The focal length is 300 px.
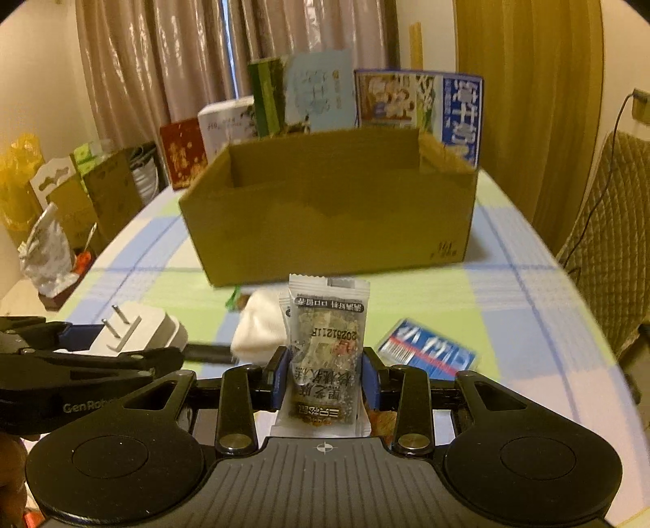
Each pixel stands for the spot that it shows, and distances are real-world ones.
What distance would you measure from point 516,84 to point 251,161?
684 mm

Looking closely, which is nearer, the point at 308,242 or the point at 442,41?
the point at 308,242

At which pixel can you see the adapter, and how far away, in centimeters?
(133, 328), 17.7 centimeters

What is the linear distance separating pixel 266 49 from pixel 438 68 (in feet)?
3.157

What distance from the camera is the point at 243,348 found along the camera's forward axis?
25.8 cm

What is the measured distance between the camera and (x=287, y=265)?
0.365 metres

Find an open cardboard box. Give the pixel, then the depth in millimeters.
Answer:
[333, 211], 318 millimeters

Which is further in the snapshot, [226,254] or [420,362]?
[226,254]

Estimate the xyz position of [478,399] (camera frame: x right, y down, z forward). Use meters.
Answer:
(0.041, 0.032, 0.070)

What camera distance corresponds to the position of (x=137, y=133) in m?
1.460

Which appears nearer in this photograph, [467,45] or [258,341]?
[258,341]

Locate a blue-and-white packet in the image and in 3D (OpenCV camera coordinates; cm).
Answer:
(426, 351), at (8.7, 6.0, 24.4)

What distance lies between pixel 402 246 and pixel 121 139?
2016mm

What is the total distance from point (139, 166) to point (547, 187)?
1770 mm

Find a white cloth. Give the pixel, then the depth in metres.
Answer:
(260, 328), 0.265 metres

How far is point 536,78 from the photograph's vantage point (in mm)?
510

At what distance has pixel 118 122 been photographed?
1411 millimetres

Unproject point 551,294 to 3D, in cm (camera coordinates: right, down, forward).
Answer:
(29.3, 1.7, 31.2)

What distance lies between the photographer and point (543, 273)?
0.342 meters

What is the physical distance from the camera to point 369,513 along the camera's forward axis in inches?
1.52

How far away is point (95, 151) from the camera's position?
3.509 ft
